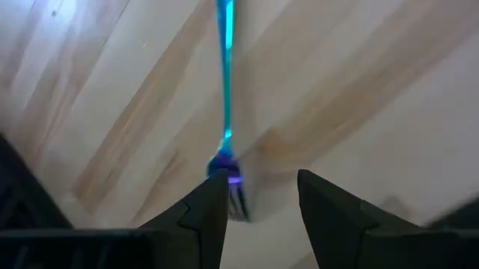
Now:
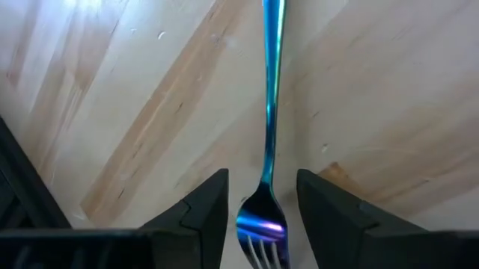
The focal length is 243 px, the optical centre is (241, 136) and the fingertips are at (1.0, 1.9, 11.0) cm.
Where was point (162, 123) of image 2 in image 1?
[145, 113]
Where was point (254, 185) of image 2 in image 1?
[217, 151]
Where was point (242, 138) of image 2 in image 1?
[206, 118]
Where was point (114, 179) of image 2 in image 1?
[104, 163]
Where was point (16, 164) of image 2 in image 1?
[8, 157]
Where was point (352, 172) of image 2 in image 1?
[281, 134]
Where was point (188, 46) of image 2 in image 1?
[165, 53]
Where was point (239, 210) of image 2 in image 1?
[206, 169]
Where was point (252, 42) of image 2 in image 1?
[212, 48]
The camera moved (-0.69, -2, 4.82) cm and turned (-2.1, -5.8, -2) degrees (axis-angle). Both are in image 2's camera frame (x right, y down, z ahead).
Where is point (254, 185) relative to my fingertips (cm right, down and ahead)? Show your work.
Match in image 1: (217, 151)
Lens distortion: small
Corrected for the turn = (217, 151) rotated by (2.1, 5.8, 2) degrees = (241, 142)
Shift in y = 142 - 185 = -43 px
Pixels from centre = 142 - 136 = 6 px
Depth = (focal length * move down - pixels from centre * move ahead) / shift = (243 * (-2) - 6 * 4.82) / (-43) = (-486 - 28.92) / (-43) = -514.92 / (-43) = 12.0 cm
Right of the camera = (x - centre x) * depth / focal length = (254 - 241) * 12.0 / 243 = 0.6 cm
Down from the camera = (y - centre y) * depth / focal length = (185 - 136) * 12.0 / 243 = 2.4 cm
From the fingertips = (right, down, depth) - fingertips = (0.6, 2.4, 12.0) - (1.0, 1.9, 11.0) = (-0.4, 0.5, 1.0) cm
Would closing now pinch that exact spot? maybe
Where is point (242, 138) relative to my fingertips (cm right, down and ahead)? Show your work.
Match in image 1: (206, 118)
Lens distortion: small
Corrected for the turn = (206, 118) rotated by (2.1, 5.8, 2) degrees = (232, 108)
Shift in y = 108 - 138 = -30 px
Pixels from centre = 108 - 136 = -28 px
Depth = (focal length * move down - pixels from centre * move ahead) / shift = (243 * (-2) - (-28) * 4.82) / (-30) = (-486 - (-134.96)) / (-30) = -351.04 / (-30) = 11.7 cm
Right of the camera = (x - centre x) * depth / focal length = (242 - 241) * 11.7 / 243 = 0.0 cm
Down from the camera = (y - centre y) * depth / focal length = (138 - 136) * 11.7 / 243 = 0.1 cm
From the fingertips = (right, down, depth) - fingertips = (0.0, 0.1, 11.7) - (1.0, 1.9, 11.0) = (-1.0, -1.8, 0.7) cm
Would closing now pinch that exact spot? maybe
